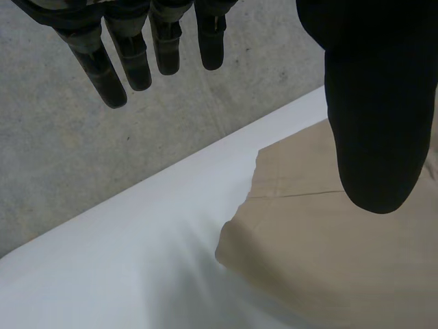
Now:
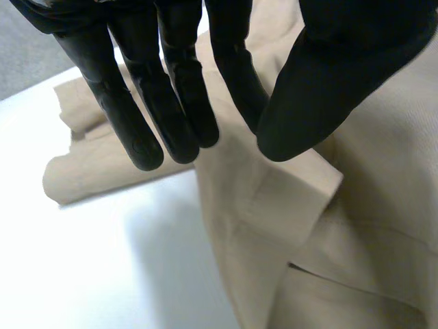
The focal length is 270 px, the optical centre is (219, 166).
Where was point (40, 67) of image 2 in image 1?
[177, 148]
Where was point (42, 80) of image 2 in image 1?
[177, 161]
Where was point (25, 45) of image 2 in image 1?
[168, 129]
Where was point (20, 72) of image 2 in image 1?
[160, 154]
